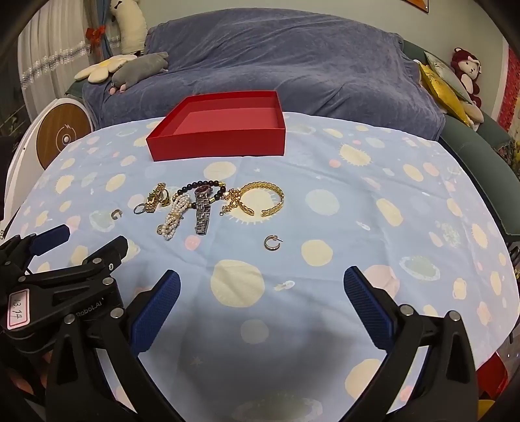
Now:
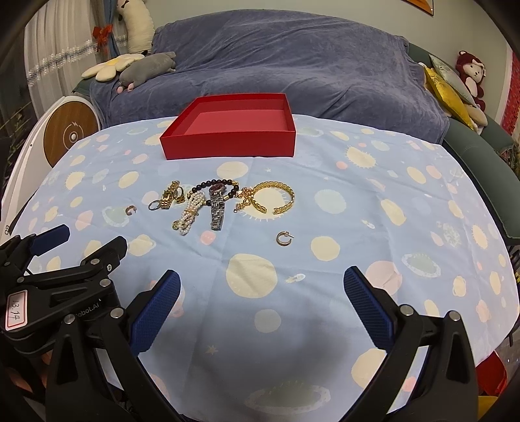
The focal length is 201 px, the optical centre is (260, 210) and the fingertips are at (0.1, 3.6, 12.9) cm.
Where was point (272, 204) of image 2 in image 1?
[260, 206]
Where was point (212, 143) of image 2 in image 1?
[199, 142]
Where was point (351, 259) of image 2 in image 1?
[346, 263]
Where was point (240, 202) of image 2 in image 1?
[227, 204]
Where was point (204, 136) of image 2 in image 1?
[192, 136]
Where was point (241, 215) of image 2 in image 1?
[227, 218]
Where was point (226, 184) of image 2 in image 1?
[212, 185]
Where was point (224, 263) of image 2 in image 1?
[209, 269]
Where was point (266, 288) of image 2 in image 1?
[253, 296]
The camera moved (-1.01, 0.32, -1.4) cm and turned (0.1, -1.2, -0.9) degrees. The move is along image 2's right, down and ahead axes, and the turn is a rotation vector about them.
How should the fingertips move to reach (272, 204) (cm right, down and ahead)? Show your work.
Match in image 1: (260, 206)
Lens distortion: small
Corrected for the turn = (260, 206) rotated by (-0.1, 1.2, 0.9) degrees = (264, 206)
Disparity in x = 264 - 272 = -8 px, too small to triangulate
Estimated depth: about 26.4 cm
Right of the camera = (x - centre x) * depth / focal length = (272 - 260) * 26.4 / 201 = 1.6 cm
Down from the camera = (y - centre y) * depth / focal length = (204 - 210) * 26.4 / 201 = -0.8 cm
From the fingertips = (right, down, depth) - fingertips = (1.6, -0.8, 26.4) - (0.1, 3.6, 12.9) = (1.5, -4.4, 13.5) cm
Between the fingers? no
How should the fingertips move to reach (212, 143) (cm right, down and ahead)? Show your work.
Match in image 1: (199, 142)
Lens distortion: small
Corrected for the turn = (199, 142) rotated by (-0.1, 1.2, 0.9) degrees = (205, 142)
Disparity in x = 205 - 212 = -7 px, too small to triangulate
Estimated depth: about 30.9 cm
Right of the camera: about -7.9 cm
Down from the camera: about -11.1 cm
From the fingertips = (right, down, depth) - fingertips = (-7.9, -11.1, 30.9) - (0.1, 3.6, 12.9) = (-8.0, -14.7, 18.0) cm
Between the fingers? no
